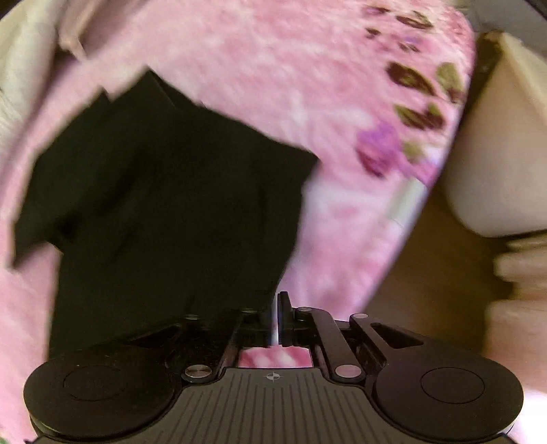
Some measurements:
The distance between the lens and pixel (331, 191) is 0.22 m.
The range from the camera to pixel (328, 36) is 0.25 m.
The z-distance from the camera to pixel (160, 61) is 0.31 m.
